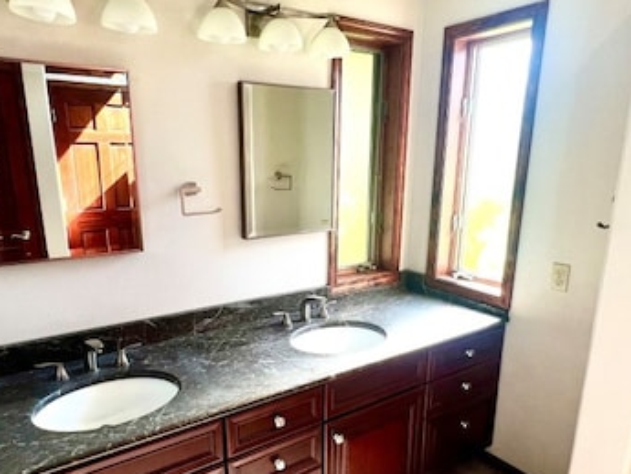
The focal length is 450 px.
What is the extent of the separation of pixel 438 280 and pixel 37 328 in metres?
1.85

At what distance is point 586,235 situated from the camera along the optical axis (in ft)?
6.08

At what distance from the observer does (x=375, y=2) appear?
222 cm

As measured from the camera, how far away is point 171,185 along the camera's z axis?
1.73 meters

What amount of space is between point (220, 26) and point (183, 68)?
0.20 meters

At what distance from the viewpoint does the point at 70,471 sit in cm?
110

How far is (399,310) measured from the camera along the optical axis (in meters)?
2.22

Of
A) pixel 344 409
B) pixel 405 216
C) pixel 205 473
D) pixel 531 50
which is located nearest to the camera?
pixel 205 473

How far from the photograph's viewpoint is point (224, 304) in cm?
192

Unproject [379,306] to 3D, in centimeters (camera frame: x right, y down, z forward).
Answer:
(31, 36, 227)

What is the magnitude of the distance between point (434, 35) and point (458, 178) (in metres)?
0.69

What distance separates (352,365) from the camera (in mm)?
1643

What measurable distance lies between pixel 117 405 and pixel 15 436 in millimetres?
371

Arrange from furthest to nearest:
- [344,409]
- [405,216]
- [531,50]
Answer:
[405,216] → [531,50] → [344,409]

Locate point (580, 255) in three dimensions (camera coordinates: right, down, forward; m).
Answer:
(1.06, 0.09, 1.88)

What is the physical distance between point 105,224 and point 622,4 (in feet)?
6.50

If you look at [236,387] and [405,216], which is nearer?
[236,387]

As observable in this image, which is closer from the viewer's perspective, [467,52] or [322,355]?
[322,355]

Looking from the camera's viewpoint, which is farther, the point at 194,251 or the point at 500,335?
the point at 500,335

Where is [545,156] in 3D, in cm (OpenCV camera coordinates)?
(94, -32, 196)

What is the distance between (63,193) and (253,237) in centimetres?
75

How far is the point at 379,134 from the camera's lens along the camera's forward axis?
2460mm

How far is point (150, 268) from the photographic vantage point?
67.9 inches
